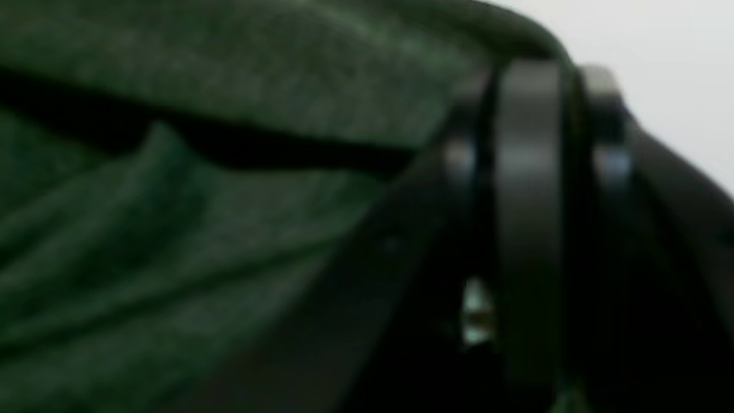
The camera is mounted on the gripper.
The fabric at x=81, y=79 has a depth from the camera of 14.7 centimeters.
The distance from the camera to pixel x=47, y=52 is 14.9 centimeters.
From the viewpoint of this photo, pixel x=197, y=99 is 14.1 centimeters away.
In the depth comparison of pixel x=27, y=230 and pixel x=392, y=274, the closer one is pixel x=392, y=274.
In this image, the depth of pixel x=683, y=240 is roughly 7.7 centimeters.
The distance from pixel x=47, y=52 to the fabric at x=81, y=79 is 0.8 centimeters.
